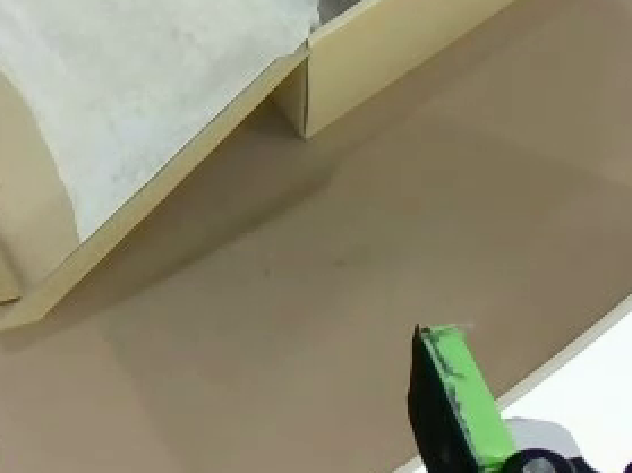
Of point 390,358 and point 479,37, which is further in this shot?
point 479,37

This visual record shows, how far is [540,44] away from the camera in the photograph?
1.539ft

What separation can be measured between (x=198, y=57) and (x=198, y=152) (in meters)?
0.044

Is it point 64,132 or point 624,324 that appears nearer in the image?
point 624,324

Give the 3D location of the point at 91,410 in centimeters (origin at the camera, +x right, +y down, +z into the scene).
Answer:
(-11.6, 9.4, 41.6)

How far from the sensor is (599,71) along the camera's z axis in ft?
1.529

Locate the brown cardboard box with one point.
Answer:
[48,247]

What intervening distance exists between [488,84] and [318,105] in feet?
0.360

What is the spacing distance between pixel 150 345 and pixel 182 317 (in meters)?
0.022

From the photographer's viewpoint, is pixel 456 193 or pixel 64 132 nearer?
pixel 64 132

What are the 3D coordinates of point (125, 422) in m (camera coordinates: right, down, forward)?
(-0.097, 0.099, 0.414)

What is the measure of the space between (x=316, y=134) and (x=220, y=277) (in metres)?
0.095

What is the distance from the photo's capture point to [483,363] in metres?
0.426

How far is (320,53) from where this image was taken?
36.2cm

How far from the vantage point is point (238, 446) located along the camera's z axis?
413 mm

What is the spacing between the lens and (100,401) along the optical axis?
417 mm

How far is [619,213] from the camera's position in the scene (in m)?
0.446

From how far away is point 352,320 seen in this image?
43.0 cm
